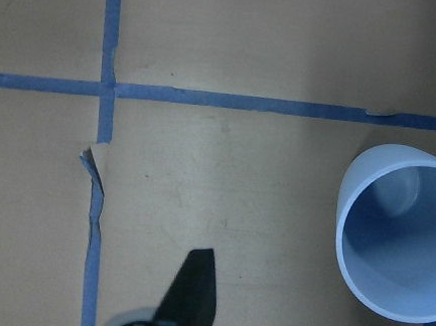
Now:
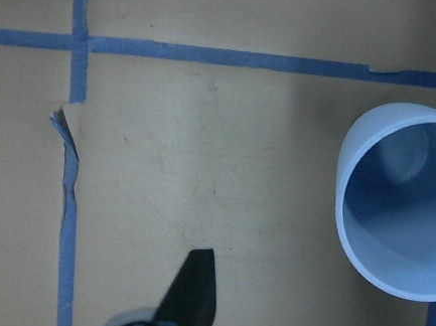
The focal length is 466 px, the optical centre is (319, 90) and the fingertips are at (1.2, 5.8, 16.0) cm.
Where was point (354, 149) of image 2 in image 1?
[353, 187]
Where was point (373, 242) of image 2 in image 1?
[369, 271]
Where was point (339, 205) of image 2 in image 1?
[339, 237]
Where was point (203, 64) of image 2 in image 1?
[218, 108]
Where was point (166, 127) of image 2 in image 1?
[183, 164]
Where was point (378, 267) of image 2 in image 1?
[374, 293]
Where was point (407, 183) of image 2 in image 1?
[400, 217]
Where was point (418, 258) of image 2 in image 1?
[410, 285]
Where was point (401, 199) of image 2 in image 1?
[394, 233]
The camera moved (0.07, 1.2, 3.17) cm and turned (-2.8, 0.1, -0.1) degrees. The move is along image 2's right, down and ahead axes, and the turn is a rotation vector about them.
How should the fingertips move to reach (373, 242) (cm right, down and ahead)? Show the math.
Same point in image 1: (369, 271)
Lens distortion: small
Corrected for the turn = (369, 271) rotated by (2.8, -0.1, 0.1) degrees = (367, 245)
Shift in x = 367 - 373 = -6 px, too small to triangulate
Depth by eye ≈ 21.4 cm
Right of the camera = (x - centre x) × depth / focal length = (373 - 319) × 21.4 / 466 = 2.5 cm
Down from the camera = (y - centre y) × depth / focal length = (242 - 90) × 21.4 / 466 = 7.0 cm
From the fingertips = (right, down, depth) - fingertips = (2.5, 7.0, 21.4) - (1.2, 5.8, 16.0) = (1.3, 1.2, 5.4) cm
Between the fingers? no
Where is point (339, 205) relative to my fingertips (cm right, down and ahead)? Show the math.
Same point in image 1: (339, 237)
Lens distortion: small
Corrected for the turn = (339, 237) rotated by (2.8, -0.1, 0.1) degrees = (338, 212)
Shift in y = 212 - 205 = 7 px, too small to triangulate
Depth by eye ≈ 17.9 cm
Right of the camera = (x - centre x) × depth / focal length = (339 - 319) × 17.9 / 466 = 0.8 cm
Down from the camera = (y - centre y) × depth / focal length = (205 - 90) × 17.9 / 466 = 4.4 cm
From the fingertips = (right, down, depth) - fingertips = (0.8, 4.4, 17.9) - (1.2, 5.8, 16.0) = (-0.4, -1.4, 1.9) cm
Between the fingers? no
